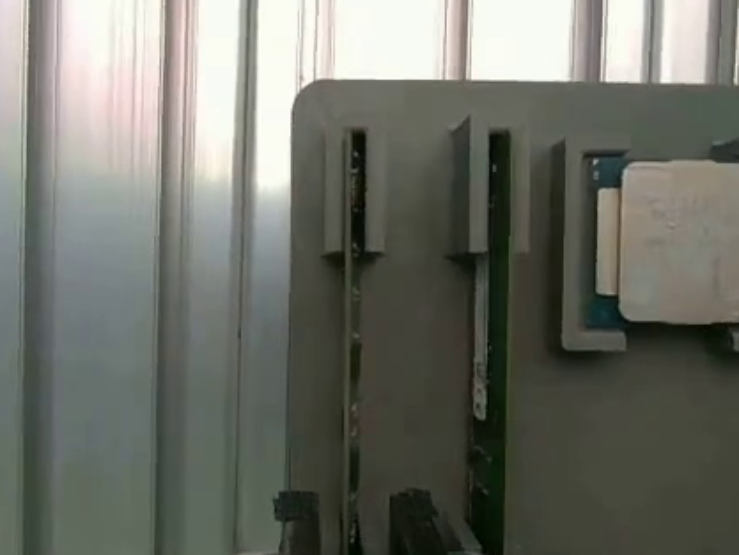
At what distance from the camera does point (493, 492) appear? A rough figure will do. Point (493, 492) sits about 18 centimeters away.
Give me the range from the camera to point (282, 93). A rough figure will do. Depth: 20 centimeters.
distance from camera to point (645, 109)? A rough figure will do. Point (645, 109) sits about 21 centimeters away.
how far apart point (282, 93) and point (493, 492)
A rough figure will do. The distance is about 13 centimeters.
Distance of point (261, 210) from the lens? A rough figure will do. The depth is 20 centimeters.
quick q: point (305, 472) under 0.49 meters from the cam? yes
